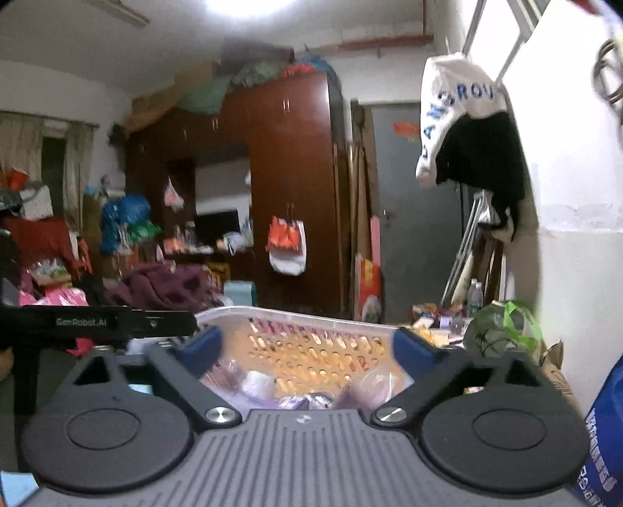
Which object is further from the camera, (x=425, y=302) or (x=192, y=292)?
(x=425, y=302)

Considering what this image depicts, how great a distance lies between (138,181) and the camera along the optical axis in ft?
9.763

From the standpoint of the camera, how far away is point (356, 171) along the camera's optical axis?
2.576 metres

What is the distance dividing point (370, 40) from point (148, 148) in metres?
2.742

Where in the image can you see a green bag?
(502,327)

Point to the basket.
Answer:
[304,323]

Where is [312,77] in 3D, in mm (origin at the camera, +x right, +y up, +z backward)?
(35, 1608, -2189)

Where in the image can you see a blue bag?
(603, 436)

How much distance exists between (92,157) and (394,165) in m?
3.656

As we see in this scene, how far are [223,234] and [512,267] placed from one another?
259.7 centimetres

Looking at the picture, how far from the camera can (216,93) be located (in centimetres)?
246.1

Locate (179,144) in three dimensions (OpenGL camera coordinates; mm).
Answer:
(-1381, 1247, -2713)

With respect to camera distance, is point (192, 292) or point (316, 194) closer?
point (192, 292)

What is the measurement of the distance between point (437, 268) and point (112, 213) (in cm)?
341.7

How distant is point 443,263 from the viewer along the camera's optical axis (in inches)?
93.38

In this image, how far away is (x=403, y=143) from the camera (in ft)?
7.634

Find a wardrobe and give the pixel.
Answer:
(288, 194)

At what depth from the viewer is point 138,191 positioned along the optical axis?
2.991 m

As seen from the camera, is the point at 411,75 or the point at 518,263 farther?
the point at 411,75

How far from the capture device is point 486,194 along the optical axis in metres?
1.021

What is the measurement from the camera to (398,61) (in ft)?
7.867
